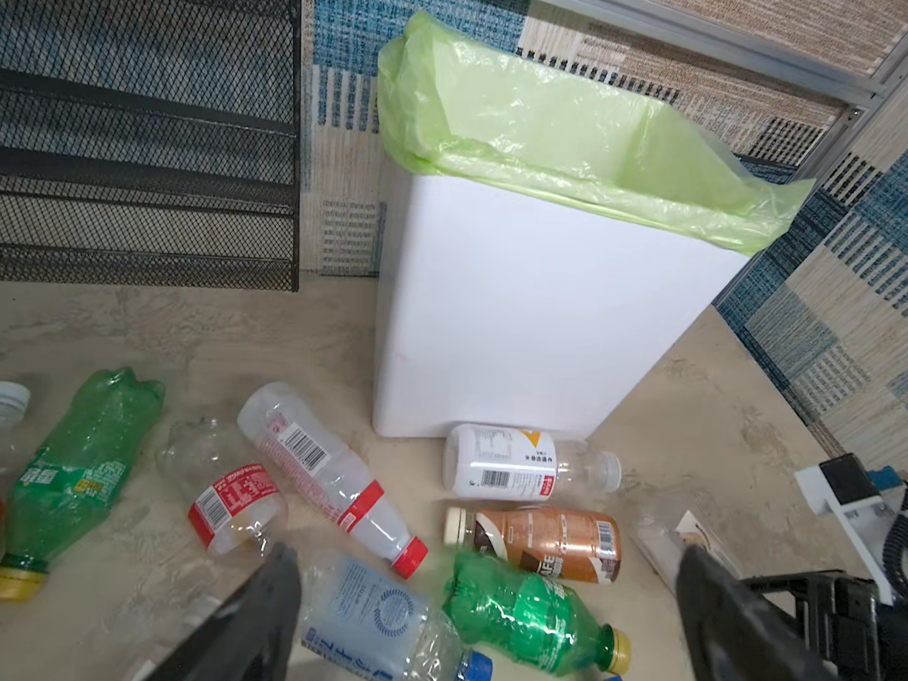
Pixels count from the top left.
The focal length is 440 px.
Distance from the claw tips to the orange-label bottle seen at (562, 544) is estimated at 334 millimetres.
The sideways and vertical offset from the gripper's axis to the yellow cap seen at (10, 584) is 324 millimetres left and 198 millimetres down.
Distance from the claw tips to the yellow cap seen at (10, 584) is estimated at 400 millimetres.
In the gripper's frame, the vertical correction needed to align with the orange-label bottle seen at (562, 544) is 259 millimetres down.
